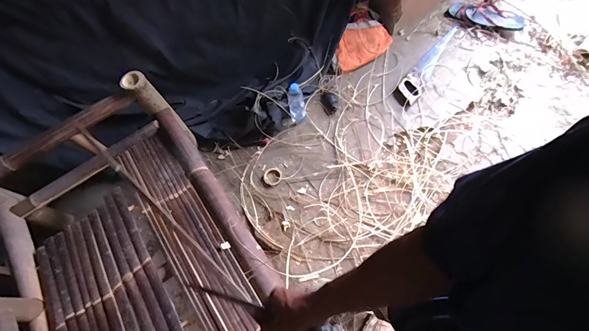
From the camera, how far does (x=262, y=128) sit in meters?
1.466

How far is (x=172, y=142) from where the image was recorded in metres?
1.188

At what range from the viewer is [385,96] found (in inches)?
60.98

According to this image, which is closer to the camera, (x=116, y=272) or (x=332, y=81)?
(x=116, y=272)

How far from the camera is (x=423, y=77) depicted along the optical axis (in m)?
1.554

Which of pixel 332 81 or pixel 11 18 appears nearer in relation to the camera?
pixel 11 18

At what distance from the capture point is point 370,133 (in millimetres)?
1491

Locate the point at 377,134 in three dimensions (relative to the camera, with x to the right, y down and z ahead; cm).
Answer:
(36.1, -13.4, 148.3)

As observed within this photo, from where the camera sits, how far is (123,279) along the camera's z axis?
1.009 m

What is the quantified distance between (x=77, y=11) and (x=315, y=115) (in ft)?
3.152

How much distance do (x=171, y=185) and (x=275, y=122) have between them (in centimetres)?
55.0

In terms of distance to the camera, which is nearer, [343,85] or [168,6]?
[168,6]

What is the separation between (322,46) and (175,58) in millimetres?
659

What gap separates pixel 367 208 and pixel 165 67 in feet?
3.343

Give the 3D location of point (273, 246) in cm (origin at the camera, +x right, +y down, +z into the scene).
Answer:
(-8.3, 32.2, 135.7)

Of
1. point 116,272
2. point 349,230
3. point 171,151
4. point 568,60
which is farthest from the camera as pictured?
point 568,60

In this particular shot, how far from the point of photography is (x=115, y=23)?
4.073 ft

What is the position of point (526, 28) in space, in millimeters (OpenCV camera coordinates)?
(1083, -644, 1595)

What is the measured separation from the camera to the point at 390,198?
136.2 centimetres

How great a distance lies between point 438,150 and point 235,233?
0.923 meters

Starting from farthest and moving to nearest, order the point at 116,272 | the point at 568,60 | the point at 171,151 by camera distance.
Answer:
1. the point at 568,60
2. the point at 171,151
3. the point at 116,272

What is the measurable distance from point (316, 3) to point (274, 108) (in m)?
0.512

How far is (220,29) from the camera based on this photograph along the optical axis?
4.785 feet
